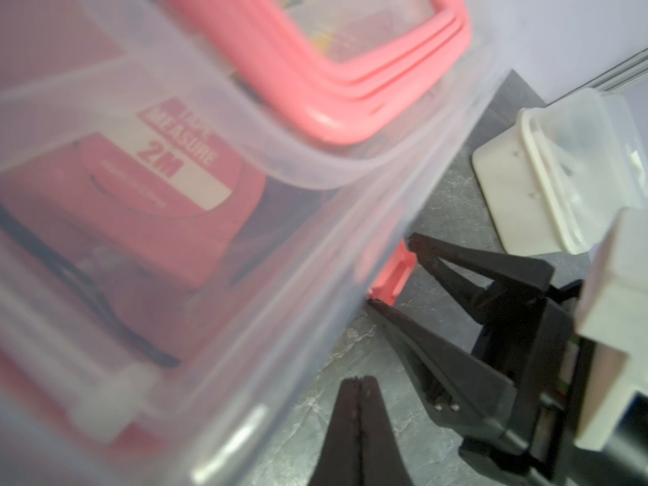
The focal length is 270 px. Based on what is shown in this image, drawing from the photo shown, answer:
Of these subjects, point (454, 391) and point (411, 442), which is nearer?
point (454, 391)

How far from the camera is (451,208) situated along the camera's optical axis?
0.955 ft

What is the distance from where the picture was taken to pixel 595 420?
90 mm

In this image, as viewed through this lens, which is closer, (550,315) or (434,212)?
(550,315)

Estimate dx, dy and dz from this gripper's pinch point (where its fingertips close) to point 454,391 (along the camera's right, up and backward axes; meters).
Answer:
(0.045, -0.009, -0.015)

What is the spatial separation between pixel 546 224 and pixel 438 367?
0.263 m

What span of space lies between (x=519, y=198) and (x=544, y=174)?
1.34 inches

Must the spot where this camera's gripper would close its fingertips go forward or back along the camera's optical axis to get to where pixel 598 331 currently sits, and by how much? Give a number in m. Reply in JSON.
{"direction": "back", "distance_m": 0.026}

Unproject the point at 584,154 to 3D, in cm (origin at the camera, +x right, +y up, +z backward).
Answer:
(25.9, 8.3, -24.5)

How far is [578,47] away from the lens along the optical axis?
1.629 feet

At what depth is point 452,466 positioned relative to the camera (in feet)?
0.698

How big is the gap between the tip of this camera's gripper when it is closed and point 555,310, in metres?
0.109

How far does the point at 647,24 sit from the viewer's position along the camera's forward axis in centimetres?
44.6

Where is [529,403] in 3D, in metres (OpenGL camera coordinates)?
(0.084, -0.061, -0.104)

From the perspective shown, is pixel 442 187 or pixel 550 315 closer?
pixel 550 315

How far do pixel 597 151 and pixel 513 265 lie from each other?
0.215 meters

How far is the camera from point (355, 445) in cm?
6.7

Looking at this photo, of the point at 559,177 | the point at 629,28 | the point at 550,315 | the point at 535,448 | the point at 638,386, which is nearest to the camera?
the point at 638,386

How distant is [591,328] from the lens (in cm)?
7.1

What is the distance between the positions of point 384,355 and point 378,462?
151mm

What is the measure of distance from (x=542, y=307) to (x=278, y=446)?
0.515 ft

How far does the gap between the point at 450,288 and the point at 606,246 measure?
10.6 cm

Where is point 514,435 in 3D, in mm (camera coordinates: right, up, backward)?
(74, -70, -99)

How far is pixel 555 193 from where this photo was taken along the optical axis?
26.4 centimetres

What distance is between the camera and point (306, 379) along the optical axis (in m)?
0.174

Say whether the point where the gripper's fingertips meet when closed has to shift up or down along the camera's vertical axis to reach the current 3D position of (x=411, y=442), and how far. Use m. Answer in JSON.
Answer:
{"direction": "down", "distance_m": 0.089}

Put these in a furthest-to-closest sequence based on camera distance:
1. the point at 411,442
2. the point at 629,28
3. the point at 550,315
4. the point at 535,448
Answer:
the point at 629,28 > the point at 411,442 > the point at 550,315 > the point at 535,448
